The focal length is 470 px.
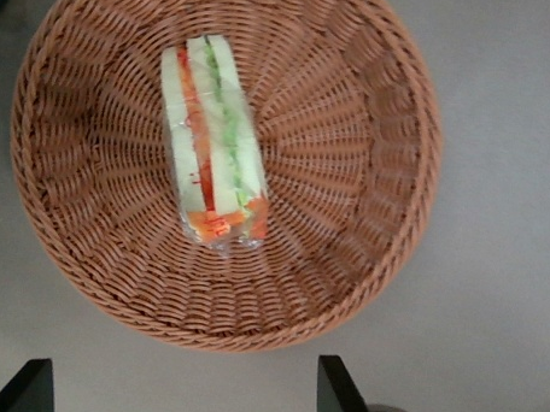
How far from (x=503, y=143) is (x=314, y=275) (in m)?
0.176

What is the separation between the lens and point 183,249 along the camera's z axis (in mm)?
375

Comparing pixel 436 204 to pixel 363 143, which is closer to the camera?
pixel 363 143

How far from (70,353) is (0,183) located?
0.166 metres

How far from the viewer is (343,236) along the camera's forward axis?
0.370m

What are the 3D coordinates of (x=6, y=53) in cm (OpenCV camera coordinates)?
(-21.0, -11.9, 34.8)

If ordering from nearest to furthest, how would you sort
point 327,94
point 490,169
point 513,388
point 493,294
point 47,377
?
point 47,377 < point 327,94 < point 490,169 < point 493,294 < point 513,388

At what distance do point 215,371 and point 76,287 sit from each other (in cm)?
15.4

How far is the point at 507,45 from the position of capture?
0.342m

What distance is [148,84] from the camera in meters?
0.339

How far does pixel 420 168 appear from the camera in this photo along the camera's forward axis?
312mm

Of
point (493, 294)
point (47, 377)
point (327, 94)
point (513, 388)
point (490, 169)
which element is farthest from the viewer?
point (513, 388)

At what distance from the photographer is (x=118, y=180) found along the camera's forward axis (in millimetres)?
361

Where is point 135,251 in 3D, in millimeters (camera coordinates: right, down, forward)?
(-113, 36, 376)

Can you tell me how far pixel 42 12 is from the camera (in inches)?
13.31

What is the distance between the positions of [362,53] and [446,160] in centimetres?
11.3

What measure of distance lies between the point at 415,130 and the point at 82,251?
25.4 cm

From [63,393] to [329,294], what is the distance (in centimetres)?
27.7

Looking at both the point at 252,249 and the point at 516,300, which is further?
the point at 516,300

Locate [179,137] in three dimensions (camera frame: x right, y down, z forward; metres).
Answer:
(-0.056, -0.040, 0.268)

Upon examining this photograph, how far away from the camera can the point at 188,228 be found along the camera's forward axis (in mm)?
255

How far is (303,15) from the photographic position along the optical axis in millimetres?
320
